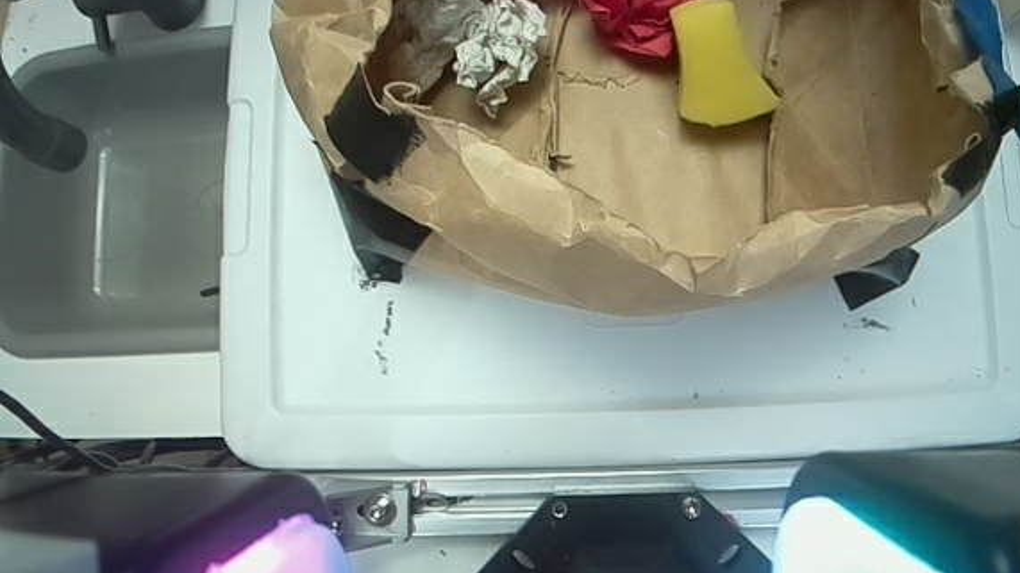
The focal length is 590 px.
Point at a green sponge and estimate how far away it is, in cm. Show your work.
Pixel: (722, 63)
Opposite edges: (690, 2), (735, 123)
Size in pixels = √((735 − 690)² + (123 − 2)²) = 129 px
True size ≈ 5.6 cm
Depth = focal length × true size ÷ size in pixels = 590 × 5.6 ÷ 129 = 25.6 cm
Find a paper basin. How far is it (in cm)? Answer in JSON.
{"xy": [590, 249], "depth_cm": 17.2}
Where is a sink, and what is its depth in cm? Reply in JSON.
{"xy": [109, 202], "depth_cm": 39.5}
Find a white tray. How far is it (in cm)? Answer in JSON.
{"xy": [626, 382], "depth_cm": 28.9}
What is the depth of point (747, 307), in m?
0.291
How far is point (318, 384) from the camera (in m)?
0.293
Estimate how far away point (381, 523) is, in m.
0.282
